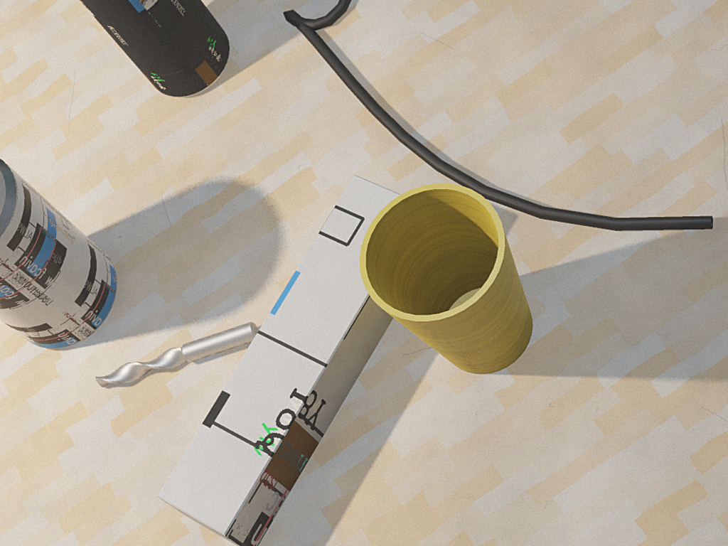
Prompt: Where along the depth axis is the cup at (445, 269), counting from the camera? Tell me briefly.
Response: Depth: 868 millimeters.

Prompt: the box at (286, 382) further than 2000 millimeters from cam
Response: no

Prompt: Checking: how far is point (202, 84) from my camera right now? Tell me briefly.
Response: Somewhere near 995 millimeters.

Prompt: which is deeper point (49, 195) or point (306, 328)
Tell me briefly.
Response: Point (49, 195), by depth.

